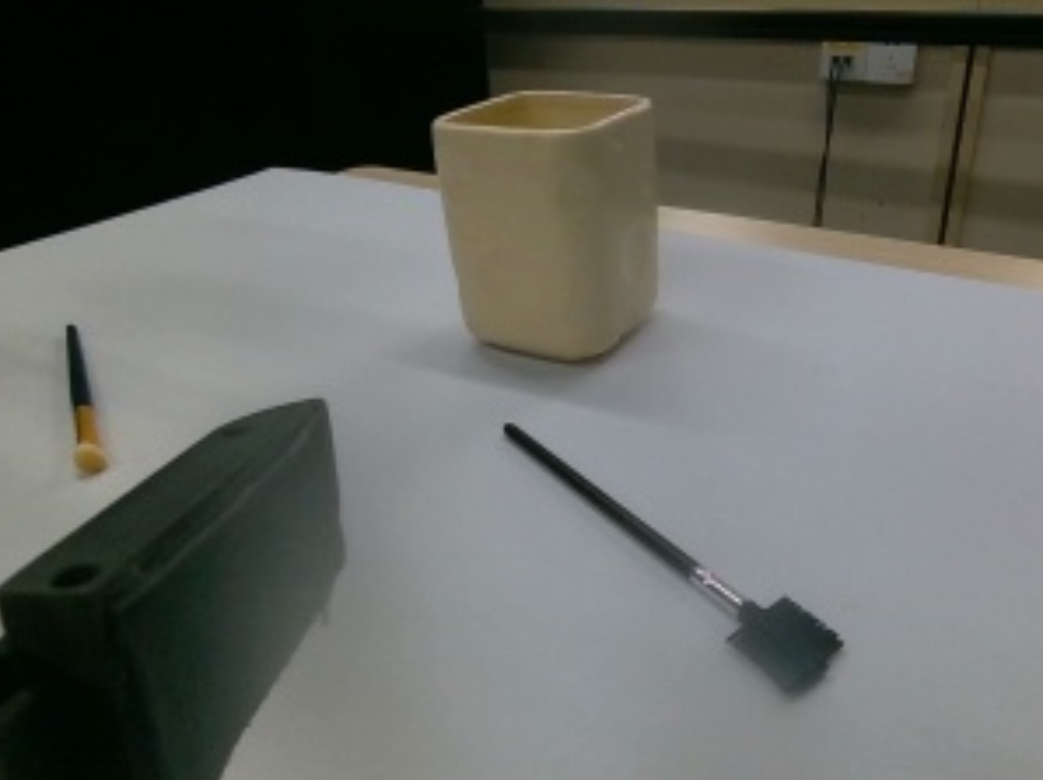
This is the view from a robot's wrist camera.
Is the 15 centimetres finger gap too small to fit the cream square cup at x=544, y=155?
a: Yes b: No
b

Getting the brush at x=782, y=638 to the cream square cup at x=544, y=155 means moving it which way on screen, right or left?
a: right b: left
b

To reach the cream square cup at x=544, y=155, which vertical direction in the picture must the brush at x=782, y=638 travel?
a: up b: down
a

